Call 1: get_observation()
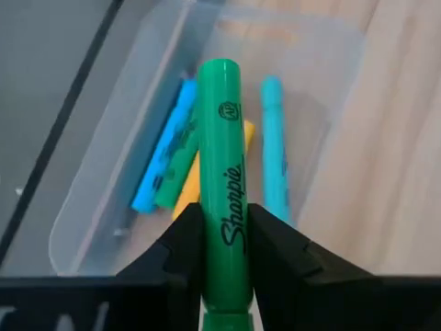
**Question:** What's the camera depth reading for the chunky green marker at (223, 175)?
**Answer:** I'd say 9 cm.

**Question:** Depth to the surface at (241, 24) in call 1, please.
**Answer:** Depth: 29 cm.

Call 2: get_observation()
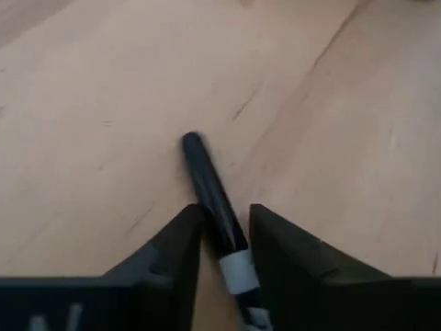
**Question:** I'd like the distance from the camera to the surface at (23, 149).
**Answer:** Roughly 10 cm.

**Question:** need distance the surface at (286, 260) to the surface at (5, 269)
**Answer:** It comes to 8 cm.

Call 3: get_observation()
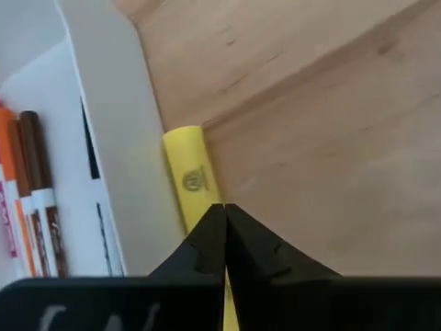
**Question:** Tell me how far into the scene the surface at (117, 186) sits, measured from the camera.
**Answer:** 11 cm.

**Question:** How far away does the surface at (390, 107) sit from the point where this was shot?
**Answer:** The surface at (390, 107) sits about 12 cm away.

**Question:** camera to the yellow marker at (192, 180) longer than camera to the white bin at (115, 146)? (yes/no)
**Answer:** Yes

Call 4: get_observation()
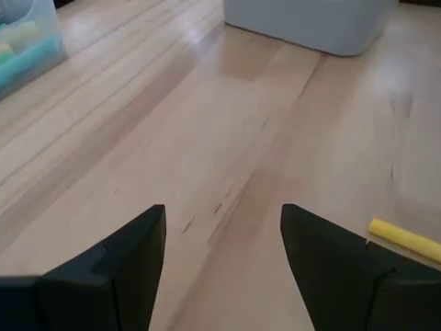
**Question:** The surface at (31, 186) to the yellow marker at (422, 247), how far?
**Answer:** Around 26 cm.

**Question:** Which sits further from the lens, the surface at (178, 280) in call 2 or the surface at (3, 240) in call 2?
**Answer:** The surface at (3, 240) in call 2 sits farther back.

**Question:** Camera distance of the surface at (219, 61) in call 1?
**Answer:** Depth: 11 cm.

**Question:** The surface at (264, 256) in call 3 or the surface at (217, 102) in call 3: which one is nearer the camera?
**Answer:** The surface at (264, 256) in call 3 is closer.

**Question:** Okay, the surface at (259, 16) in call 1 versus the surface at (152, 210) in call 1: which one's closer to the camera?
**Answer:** The surface at (152, 210) in call 1 is in front.

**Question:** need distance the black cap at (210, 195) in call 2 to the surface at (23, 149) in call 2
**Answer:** The distance is about 7 cm.

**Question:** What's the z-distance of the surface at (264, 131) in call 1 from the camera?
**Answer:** It's about 24 cm away.

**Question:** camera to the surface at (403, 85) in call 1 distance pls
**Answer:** Approximately 24 cm.

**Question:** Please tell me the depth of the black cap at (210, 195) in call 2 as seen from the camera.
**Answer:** It's about 10 cm away.

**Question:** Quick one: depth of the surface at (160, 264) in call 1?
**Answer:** Maybe 6 cm.

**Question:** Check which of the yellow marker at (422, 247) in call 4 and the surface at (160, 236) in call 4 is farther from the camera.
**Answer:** I'd go with the yellow marker at (422, 247) in call 4.

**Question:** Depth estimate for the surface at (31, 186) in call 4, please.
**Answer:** It's about 21 cm away.

